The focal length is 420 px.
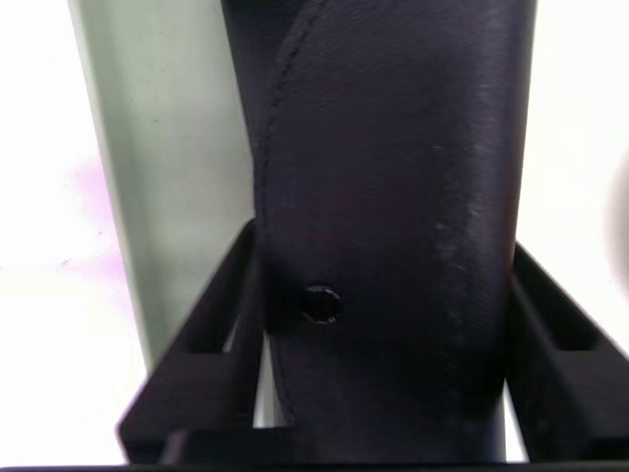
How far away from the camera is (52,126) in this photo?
0.13 metres

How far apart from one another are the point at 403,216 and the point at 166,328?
0.10m

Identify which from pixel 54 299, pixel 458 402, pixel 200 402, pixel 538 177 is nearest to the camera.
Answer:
pixel 200 402

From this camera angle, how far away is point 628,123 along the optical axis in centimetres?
11.7

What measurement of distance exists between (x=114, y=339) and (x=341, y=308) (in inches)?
3.62

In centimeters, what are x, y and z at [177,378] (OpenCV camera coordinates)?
(-2.5, 2.6, 7.8)

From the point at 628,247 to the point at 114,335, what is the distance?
0.17 m

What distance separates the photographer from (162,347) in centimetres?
14.6

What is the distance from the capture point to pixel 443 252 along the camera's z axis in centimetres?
8.5

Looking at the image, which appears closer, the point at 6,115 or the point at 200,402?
the point at 200,402

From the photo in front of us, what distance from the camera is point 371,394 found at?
0.328 feet

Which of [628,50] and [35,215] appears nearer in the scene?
[628,50]

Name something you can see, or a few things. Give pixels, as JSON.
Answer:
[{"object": "pouch", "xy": [390, 131]}]

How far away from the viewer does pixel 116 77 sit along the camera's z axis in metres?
0.13

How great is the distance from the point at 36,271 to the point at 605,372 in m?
0.16

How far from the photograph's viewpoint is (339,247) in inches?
3.56

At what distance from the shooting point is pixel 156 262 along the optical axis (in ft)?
0.45

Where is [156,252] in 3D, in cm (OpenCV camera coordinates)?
(-5.0, 0.5, 13.7)
